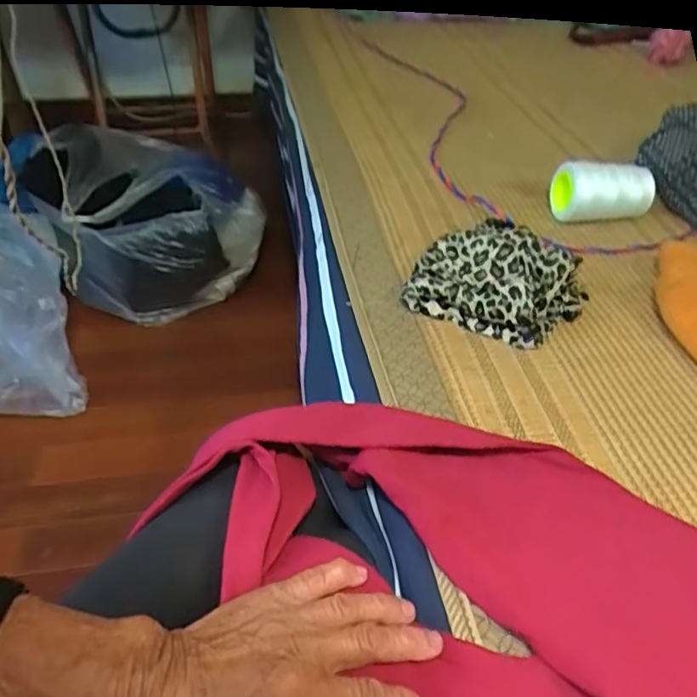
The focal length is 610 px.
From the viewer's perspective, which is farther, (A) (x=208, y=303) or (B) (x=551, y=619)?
(A) (x=208, y=303)

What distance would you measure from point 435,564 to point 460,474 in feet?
0.197

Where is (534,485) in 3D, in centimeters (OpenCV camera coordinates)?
(12.1, 8.9, 39.4)

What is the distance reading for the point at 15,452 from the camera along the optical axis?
95.4 cm

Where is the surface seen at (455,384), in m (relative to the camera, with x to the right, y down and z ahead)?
(0.087, 0.029, 0.493)

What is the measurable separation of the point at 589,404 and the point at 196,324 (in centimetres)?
82.4

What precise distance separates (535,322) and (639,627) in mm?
271

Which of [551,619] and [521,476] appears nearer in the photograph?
[551,619]

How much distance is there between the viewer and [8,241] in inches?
37.96

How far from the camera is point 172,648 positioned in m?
0.306

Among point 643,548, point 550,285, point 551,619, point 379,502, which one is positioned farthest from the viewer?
point 550,285

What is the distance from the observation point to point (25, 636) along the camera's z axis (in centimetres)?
28.1

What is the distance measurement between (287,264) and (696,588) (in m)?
0.915

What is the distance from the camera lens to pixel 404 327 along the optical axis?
0.533 metres

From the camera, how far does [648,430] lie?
18.34 inches

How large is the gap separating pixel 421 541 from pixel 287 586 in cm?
9.1

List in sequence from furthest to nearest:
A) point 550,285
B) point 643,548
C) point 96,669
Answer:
point 550,285, point 643,548, point 96,669

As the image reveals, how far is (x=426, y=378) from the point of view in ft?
1.612

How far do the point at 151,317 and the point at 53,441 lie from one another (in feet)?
0.974

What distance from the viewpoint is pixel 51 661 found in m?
0.277

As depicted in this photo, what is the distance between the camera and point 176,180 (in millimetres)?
1084

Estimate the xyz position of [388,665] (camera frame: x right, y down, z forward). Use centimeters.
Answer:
(2.2, 17.1, 32.6)

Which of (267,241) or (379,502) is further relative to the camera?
(267,241)
